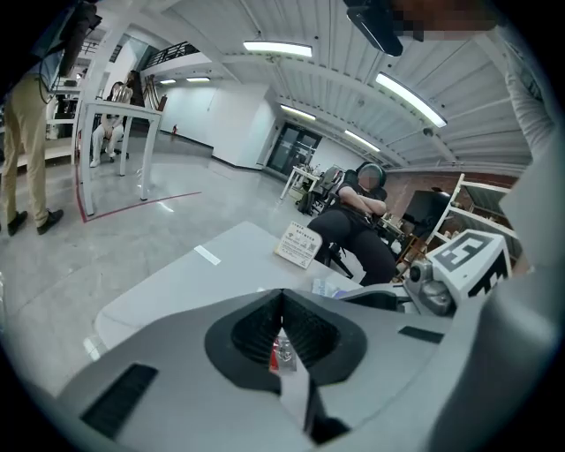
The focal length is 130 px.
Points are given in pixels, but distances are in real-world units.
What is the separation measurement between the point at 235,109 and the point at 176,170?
3.135 meters

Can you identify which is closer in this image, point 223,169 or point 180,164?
point 180,164

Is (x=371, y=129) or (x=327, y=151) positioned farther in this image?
(x=327, y=151)

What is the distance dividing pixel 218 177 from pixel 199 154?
201.6cm

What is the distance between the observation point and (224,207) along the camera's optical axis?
1.452m

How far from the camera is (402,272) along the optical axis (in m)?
1.523

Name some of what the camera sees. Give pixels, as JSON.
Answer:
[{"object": "tea bag", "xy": [281, 349]}]

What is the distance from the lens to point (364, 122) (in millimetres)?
2796

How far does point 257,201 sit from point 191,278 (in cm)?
197.0

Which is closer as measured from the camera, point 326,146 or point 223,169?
point 223,169

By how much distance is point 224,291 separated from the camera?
23.5 centimetres

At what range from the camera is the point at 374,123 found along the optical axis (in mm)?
2537

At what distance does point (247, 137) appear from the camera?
3597 mm

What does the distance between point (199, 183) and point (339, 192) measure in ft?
6.138

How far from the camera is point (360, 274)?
4.960ft

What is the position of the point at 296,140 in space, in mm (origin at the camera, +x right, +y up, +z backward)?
(544, 3177, -4495)

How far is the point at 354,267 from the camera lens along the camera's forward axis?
5.285 feet

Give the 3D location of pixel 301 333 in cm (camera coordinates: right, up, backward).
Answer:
(1.3, -7.2, -7.3)
